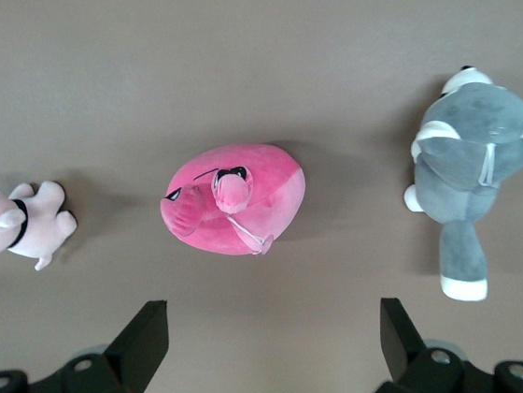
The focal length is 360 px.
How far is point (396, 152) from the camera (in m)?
0.516
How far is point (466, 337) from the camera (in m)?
0.564
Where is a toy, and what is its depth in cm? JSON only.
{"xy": [33, 230], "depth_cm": 54.2}
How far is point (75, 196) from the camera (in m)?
0.602
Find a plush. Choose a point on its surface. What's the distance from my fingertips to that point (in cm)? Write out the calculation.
Where the fingertips would meet: at (274, 305), depth ≈ 16.4 cm
Plush: at (234, 197), depth ≈ 36.5 cm
Forward = object depth − fingertip depth = 36.5 − 16.4 = 20.1 cm
Right of the fingertips ≈ -5.3 cm
Down from the fingertips ≈ -3.5 cm
Straight-line distance = √(forward² + right² + down²) = √(20.1² + (-5.3)² + (-3.5)²) = 21.1 cm
